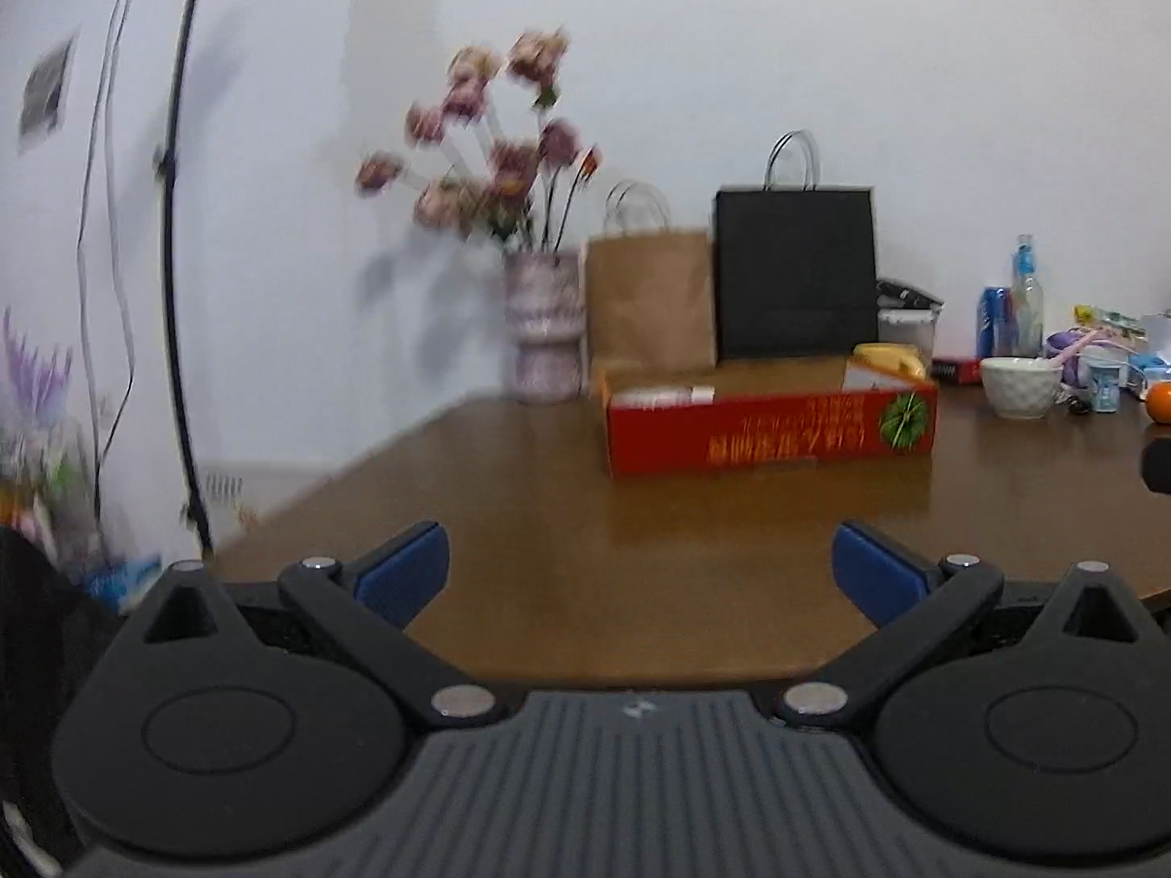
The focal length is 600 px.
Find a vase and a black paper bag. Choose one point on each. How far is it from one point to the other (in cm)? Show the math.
Vase: pixel (539, 281), depth: about 91.1 cm
Black paper bag: pixel (795, 252), depth: about 89.7 cm
Difference in the image plane: about 39.6 cm
Depth difference = 91.1 - 89.7 = 1.4 cm
Straight-line distance = sqrt(difference in the image plane^2 + depth difference^2) = sqrt(39.6^2 + 1.4^2) = 39.6 cm
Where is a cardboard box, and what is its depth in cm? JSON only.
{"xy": [741, 412], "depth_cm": 52.9}
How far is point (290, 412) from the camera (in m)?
1.10
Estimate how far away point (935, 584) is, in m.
0.09
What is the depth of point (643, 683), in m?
0.25
